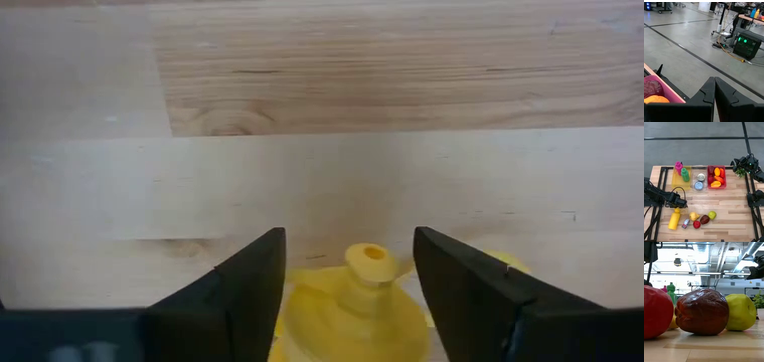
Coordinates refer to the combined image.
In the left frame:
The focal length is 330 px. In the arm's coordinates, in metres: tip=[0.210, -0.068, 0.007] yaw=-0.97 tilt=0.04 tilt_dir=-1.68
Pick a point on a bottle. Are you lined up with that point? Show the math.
Bottle: pixel (358, 301)
Where the gripper would land: (347, 211)
Error right in the image ~ -0.001 m
Error up in the image ~ -0.007 m
Image right, in the arm's axes = (cos(yaw), sin(yaw)) = (cos(-0.97), sin(-0.97)) = (0.565, -0.825)
Image up, in the arm's axes = (-sin(yaw), cos(yaw)) = (0.825, 0.565)
Move = error right * image right + error up * image up = -0.001 * (0.565, -0.825) + (-0.007) * (0.825, 0.565) = (-0.006, -0.003) m
Target = tip + move = (0.210, -0.068) + (-0.006, -0.003) = (0.204, -0.071) m
Distance to move = sqrt((-0.006)**2 + (-0.003)**2) = 0.007 m
Lined up (within 0.02 m)? 0.007 < 0.02, so yes
